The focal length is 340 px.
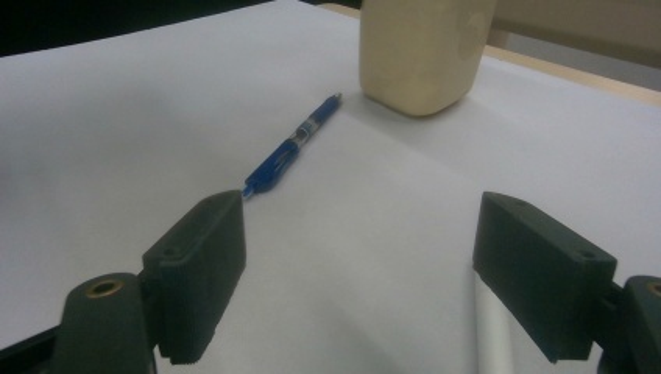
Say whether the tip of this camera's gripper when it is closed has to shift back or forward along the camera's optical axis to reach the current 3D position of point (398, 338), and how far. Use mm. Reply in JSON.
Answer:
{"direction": "forward", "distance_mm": 36}

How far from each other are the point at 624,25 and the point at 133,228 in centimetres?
169.6

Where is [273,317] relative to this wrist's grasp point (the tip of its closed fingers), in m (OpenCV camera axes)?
(-0.035, 0.054, 0.045)

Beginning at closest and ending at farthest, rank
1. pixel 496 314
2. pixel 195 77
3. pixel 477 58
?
pixel 496 314 < pixel 477 58 < pixel 195 77

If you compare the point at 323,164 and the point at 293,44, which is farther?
the point at 293,44

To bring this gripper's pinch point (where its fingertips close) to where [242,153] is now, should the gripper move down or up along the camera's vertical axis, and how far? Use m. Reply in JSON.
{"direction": "up", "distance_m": 0.032}

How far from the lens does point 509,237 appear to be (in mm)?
85

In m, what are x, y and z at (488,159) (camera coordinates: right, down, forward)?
(0.115, -0.020, 0.245)

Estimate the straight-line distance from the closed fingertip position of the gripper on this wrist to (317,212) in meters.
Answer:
0.097

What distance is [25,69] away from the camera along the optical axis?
0.367 meters

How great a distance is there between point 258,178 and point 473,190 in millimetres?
139

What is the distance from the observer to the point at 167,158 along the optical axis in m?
0.250

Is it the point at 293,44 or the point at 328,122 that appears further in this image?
the point at 293,44

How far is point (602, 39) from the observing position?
1299 millimetres

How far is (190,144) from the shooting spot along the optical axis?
0.865ft

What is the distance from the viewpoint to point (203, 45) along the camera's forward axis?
422 mm

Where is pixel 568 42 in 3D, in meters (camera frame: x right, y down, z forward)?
(0.985, -0.597, 1.389)

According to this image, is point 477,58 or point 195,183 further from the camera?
point 477,58

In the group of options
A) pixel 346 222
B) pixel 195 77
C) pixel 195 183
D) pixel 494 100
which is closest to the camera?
pixel 346 222

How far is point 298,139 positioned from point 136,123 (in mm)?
146

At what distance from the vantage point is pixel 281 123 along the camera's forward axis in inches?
11.20

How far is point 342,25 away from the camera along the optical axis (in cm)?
47.9

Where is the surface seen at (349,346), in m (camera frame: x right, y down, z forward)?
(0.009, 0.069, 0.146)

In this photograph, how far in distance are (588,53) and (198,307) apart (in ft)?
5.785

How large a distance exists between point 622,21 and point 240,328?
1686 millimetres

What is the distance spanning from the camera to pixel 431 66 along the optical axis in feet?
0.811

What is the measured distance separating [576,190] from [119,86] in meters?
0.405
